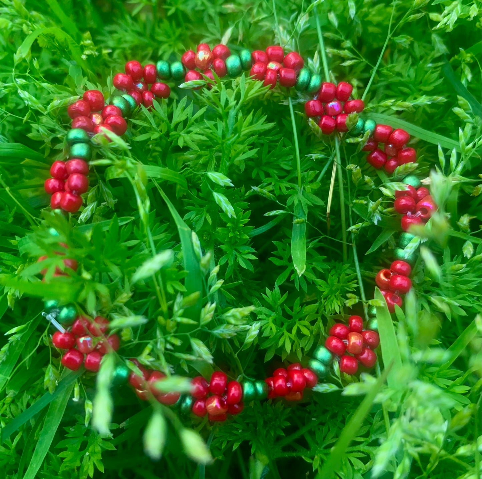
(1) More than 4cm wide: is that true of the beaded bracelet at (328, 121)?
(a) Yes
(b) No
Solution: a
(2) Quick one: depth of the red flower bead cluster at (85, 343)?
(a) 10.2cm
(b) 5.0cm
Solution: a
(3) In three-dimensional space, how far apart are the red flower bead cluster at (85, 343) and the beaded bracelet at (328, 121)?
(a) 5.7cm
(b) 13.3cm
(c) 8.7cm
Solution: a
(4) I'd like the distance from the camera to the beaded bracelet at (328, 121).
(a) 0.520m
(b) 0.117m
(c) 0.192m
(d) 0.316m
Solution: b
